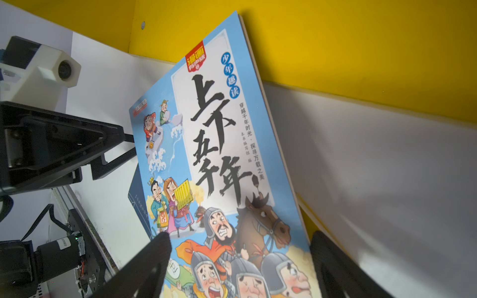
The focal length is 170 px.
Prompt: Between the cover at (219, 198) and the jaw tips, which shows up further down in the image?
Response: The jaw tips

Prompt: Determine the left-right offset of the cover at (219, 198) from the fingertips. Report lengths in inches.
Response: Left 0.6 inches

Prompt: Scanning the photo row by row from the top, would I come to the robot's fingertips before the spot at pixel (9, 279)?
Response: Yes

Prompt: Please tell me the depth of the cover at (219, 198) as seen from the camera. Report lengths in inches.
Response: 5.2 inches

